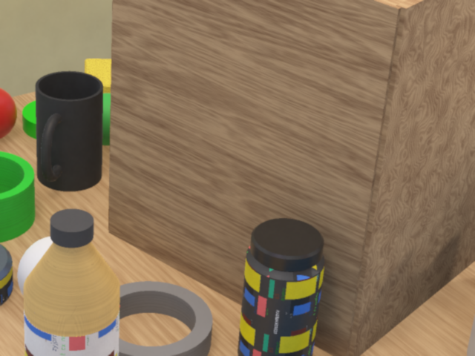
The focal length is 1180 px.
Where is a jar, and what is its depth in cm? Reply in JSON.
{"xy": [281, 289], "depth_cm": 91.3}
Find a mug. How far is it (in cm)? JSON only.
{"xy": [69, 130], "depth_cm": 115.7}
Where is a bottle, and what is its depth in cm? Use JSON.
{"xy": [71, 294], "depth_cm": 81.1}
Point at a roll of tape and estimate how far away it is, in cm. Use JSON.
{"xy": [171, 306], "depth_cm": 102.2}
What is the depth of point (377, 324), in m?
1.004
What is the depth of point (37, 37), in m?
1.502
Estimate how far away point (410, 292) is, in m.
1.037
